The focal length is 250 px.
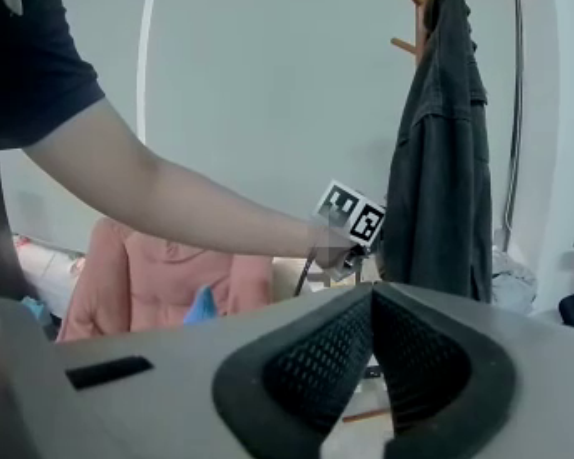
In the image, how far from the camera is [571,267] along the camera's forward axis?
79.9 centimetres

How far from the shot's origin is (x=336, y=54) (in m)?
0.853

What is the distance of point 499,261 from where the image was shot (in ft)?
3.289

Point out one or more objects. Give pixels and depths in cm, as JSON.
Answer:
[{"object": "jacket", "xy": [436, 146], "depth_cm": 23.6}]

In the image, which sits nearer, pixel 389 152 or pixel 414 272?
pixel 414 272

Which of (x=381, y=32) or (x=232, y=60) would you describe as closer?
(x=381, y=32)

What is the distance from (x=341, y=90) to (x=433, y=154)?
2.685 feet

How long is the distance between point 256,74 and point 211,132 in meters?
0.322

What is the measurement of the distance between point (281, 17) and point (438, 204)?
1.055m

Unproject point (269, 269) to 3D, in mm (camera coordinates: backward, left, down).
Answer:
(-801, 54, 120)

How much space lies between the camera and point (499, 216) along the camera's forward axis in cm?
99.2

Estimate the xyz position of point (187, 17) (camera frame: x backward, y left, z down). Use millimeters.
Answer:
(-929, 530, -899)

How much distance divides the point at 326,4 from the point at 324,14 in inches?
1.88

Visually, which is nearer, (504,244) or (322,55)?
(322,55)

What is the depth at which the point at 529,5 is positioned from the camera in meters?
0.477

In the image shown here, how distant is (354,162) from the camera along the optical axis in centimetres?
100.6

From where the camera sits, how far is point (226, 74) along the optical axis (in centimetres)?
98.7

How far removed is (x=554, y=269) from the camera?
0.825 m
